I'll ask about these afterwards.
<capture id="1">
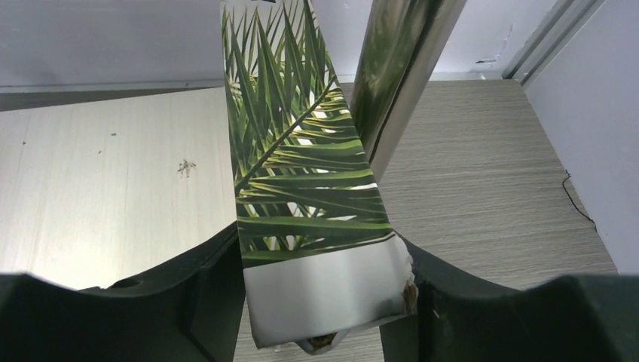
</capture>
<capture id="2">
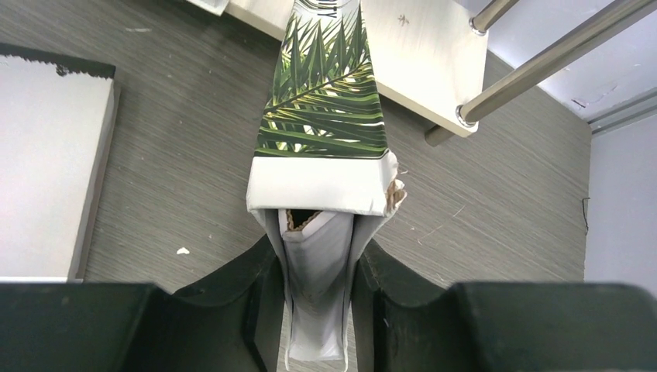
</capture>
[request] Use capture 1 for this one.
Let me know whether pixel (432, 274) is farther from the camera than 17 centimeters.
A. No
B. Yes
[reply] A
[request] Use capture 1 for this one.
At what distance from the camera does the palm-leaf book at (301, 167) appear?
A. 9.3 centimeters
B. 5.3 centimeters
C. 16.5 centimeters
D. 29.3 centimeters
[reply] A
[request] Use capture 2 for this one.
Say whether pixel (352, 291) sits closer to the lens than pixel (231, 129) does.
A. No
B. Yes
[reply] B
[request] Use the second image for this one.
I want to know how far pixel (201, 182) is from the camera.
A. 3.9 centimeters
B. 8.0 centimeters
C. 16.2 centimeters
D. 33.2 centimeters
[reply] D
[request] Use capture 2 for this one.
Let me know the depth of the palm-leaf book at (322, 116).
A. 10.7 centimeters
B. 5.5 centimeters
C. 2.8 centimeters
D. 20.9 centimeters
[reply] A
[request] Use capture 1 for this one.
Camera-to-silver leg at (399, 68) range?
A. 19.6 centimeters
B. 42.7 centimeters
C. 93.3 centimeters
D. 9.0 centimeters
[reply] D
